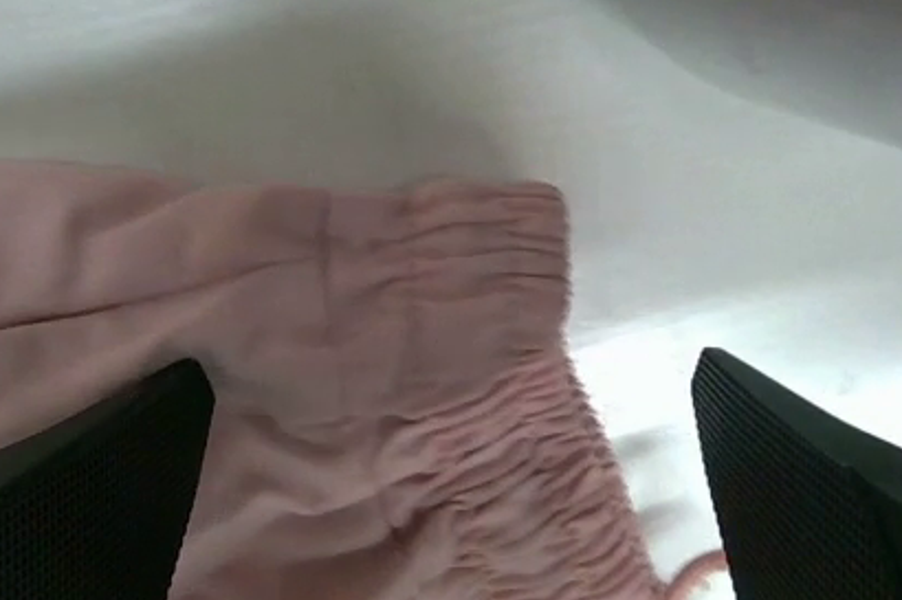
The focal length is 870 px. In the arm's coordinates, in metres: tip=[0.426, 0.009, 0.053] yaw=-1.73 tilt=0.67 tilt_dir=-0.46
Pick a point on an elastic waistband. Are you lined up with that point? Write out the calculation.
Elastic waistband: at (507, 368)
Spot straight below the gripper: (431, 347)
Error right in the picture ≈ 0.015 m
Error up in the picture ≈ -0.006 m
Picture right, in the arm's axes = (cos(yaw), sin(yaw)) = (cos(-1.73), sin(-1.73)) = (-0.159, -0.987)
Picture up, in the arm's axes = (-sin(yaw), cos(yaw)) = (0.987, -0.159)
Move = error right × picture right + error up × picture up = 0.015 × (-0.159, -0.987) + (-0.006) × (0.987, -0.159) = (-0.008, -0.014) m
Goal = tip + move = (0.426, 0.009) + (-0.008, -0.014) = (0.418, -0.005) m
Distance to move = √((-0.008)² + (-0.014)²) = 0.016 m
Lined up (within 0.02 m)? 0.016 < 0.02, so yes
